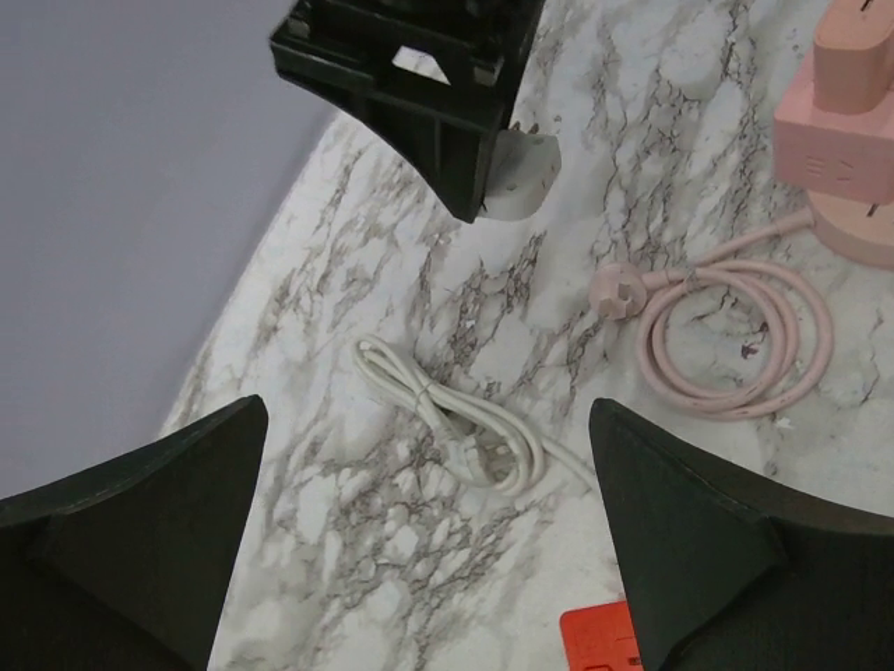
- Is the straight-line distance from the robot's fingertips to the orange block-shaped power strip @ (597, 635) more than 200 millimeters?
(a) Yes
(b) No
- b
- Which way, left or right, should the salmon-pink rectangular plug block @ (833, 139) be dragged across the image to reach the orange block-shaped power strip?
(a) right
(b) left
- b
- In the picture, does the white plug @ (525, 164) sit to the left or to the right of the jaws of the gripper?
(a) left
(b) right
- b
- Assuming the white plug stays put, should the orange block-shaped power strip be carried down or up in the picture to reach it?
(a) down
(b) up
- b
